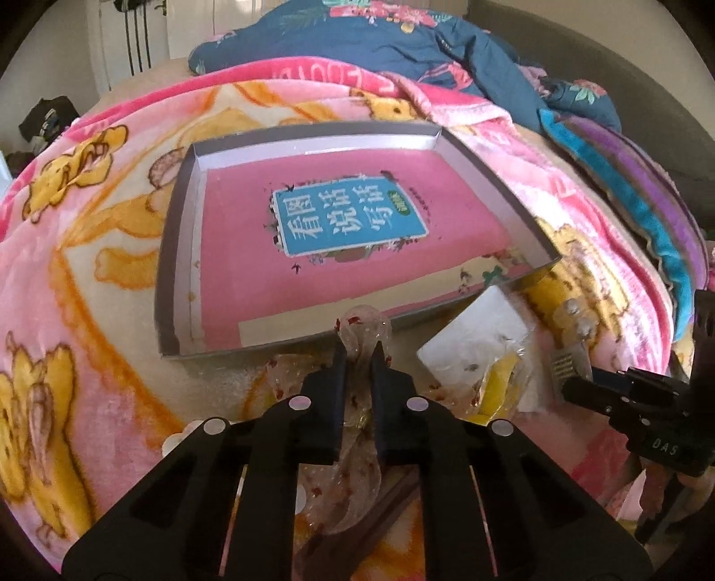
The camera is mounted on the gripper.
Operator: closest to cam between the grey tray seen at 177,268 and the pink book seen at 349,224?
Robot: grey tray
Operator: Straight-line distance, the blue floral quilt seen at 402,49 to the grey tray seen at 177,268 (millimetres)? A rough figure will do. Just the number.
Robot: 548
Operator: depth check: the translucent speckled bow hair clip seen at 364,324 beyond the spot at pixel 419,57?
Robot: No.
